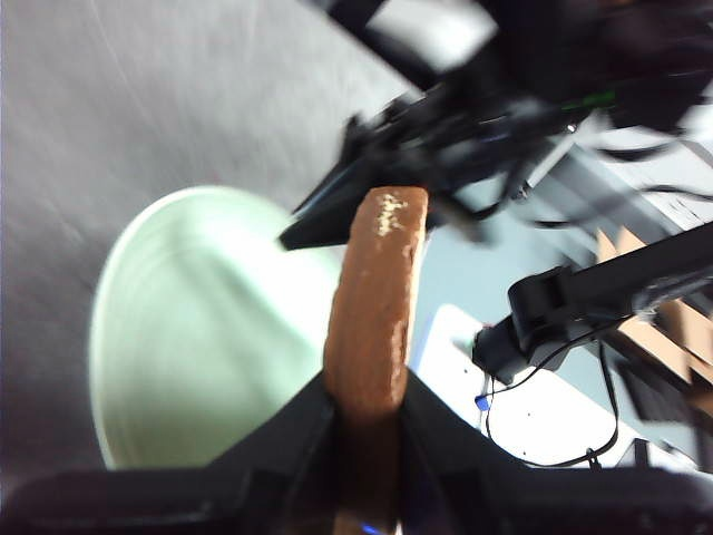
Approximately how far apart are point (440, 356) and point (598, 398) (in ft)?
0.832

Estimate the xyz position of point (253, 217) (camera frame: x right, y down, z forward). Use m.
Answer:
(-0.067, -0.030, 0.304)

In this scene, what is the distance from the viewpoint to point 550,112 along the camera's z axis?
0.280 metres

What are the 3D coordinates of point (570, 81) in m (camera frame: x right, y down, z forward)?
(0.109, -0.098, 0.269)

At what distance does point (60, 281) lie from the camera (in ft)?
1.362

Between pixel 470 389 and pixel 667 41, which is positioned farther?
pixel 470 389

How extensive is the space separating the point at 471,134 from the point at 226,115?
1.423 feet

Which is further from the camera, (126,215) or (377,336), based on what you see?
(126,215)

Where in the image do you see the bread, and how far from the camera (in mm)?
[379, 300], 100 mm

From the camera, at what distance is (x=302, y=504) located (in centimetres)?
8.3

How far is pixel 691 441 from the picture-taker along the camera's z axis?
0.742 metres

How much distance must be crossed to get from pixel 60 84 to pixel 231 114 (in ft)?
0.605

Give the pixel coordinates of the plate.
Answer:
(199, 334)

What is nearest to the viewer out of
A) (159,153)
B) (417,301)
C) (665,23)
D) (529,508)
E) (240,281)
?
(529,508)

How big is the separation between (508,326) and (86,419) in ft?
1.355

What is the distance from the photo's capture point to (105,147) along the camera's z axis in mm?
516

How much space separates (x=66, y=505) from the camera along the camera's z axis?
0.173 ft

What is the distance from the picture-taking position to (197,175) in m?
0.555

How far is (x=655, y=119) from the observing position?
0.893ft
